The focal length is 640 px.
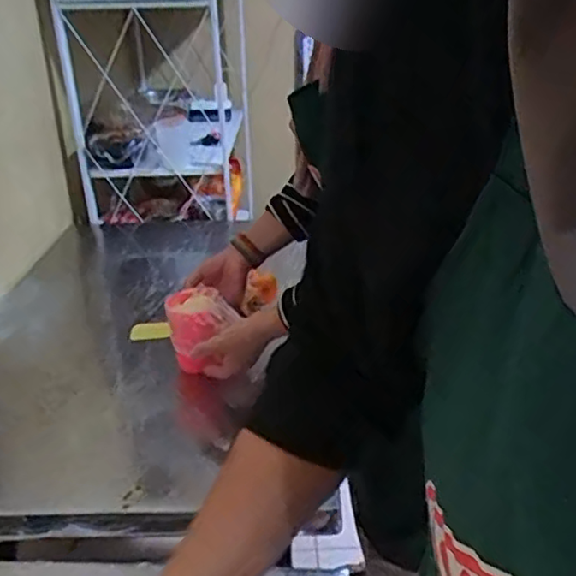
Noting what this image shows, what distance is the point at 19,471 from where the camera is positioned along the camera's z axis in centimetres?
78.5

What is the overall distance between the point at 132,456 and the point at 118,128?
40.28 inches

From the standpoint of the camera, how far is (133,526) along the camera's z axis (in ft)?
2.378

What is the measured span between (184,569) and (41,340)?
2.708 feet

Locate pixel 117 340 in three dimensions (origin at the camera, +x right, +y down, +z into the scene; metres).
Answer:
(-0.290, 0.088, 1.098)

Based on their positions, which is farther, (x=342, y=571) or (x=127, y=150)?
(x=127, y=150)

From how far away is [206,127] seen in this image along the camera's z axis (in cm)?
180.0

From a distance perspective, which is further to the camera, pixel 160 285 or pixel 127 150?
pixel 127 150

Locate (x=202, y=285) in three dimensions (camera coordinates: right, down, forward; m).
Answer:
(-0.131, -0.004, 0.978)

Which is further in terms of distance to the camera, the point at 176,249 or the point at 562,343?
the point at 176,249

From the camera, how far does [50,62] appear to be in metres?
1.526

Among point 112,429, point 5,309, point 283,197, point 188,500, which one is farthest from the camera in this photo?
point 5,309

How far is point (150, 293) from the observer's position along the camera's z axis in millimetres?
1252

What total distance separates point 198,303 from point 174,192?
0.944m

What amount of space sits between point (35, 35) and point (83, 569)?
119.1 cm

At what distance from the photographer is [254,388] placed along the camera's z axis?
0.917 m

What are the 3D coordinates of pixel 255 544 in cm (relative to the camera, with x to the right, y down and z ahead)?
(-2.1, 16.6, 41.9)

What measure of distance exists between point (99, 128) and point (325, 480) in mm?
1293

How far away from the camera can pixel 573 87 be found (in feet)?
0.493

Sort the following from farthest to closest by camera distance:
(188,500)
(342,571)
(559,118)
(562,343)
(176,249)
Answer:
(176,249) > (188,500) > (342,571) > (562,343) > (559,118)

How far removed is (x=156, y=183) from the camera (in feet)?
5.655

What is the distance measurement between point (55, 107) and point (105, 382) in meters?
0.866

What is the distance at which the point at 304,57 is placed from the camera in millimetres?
2295
